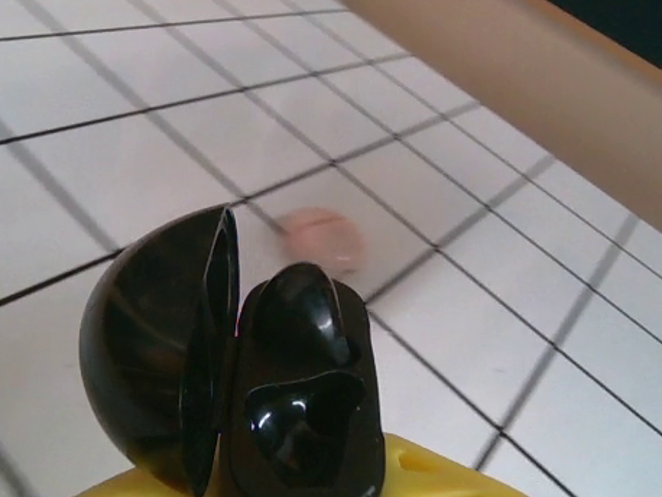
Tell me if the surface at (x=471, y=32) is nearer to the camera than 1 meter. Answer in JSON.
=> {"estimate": true}
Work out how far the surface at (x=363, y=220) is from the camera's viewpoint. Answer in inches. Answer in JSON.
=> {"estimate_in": 15.7}
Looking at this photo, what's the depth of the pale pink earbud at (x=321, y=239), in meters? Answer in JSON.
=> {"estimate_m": 0.333}
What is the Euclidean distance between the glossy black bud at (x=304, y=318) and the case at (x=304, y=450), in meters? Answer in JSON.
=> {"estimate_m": 0.019}
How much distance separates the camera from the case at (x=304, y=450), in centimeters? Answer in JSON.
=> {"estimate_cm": 7.2}
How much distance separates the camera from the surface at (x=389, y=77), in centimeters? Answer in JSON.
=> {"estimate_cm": 60.8}
